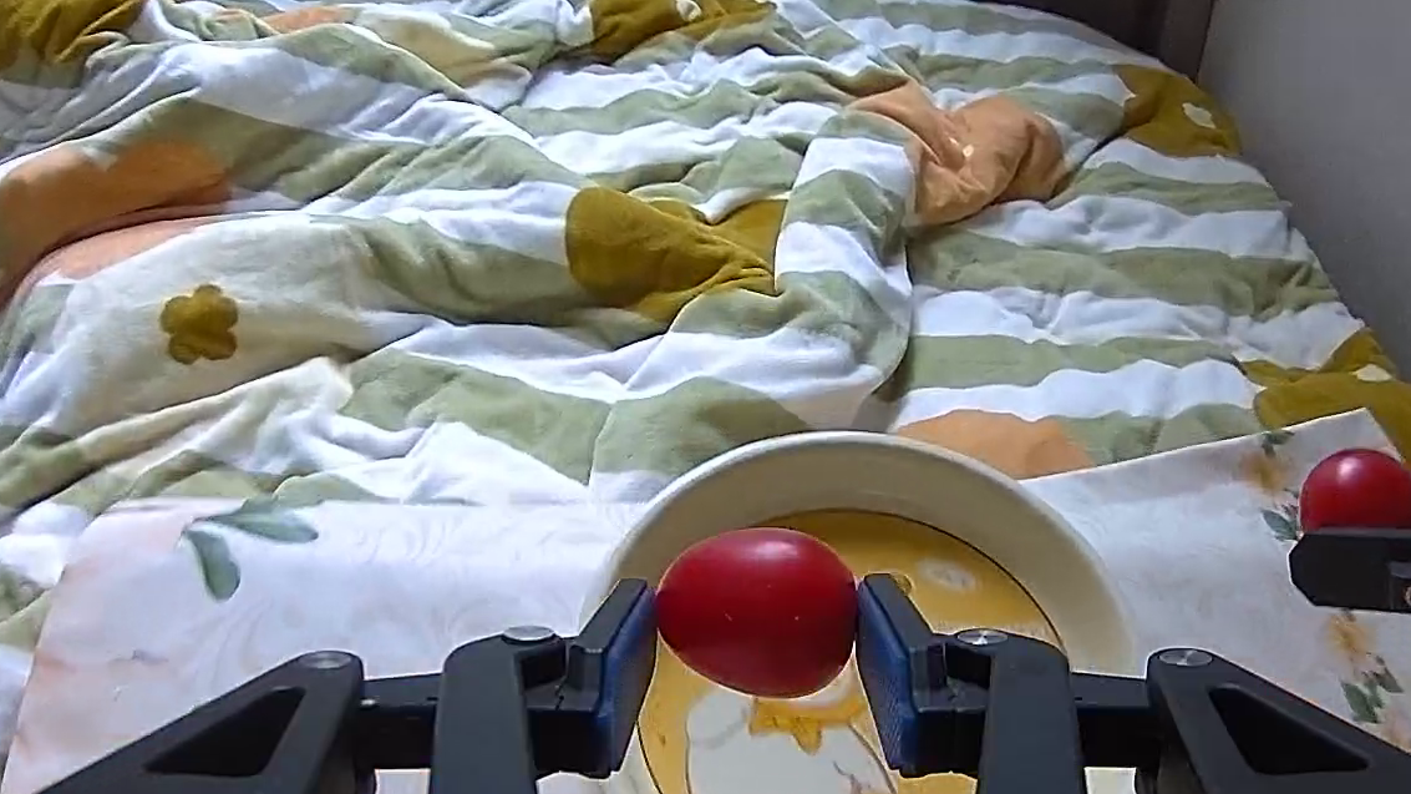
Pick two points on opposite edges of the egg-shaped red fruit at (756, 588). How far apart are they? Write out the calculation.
Physical span ≈ 2.6 cm
Opposite edges: (756, 529), (756, 697)
Apparent span = 697 − 529 = 168 px
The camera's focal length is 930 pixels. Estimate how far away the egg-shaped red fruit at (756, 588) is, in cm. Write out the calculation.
Distance = focal length × physical span ÷ apparent span = 930 × 2.6 ÷ 168 = 14.4 cm
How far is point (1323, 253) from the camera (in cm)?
103.2
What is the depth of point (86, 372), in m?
0.565
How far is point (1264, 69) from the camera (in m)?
1.107
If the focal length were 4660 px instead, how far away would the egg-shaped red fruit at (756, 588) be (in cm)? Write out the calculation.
Distance = focal length × physical span ÷ apparent span = 4660 × 2.6 ÷ 168 = 72.1 cm
